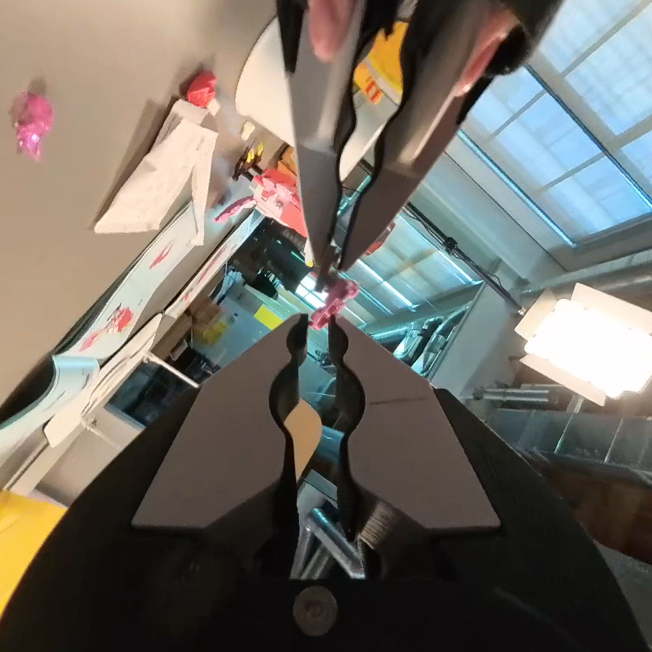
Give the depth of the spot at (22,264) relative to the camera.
approx. 0.7 feet
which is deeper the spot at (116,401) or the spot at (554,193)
the spot at (116,401)
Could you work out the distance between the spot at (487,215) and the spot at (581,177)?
approx. 2.5 feet
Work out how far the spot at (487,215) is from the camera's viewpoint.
approx. 12.3 feet
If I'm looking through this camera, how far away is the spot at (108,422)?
approx. 12.3 feet
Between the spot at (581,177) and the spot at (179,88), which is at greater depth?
the spot at (581,177)
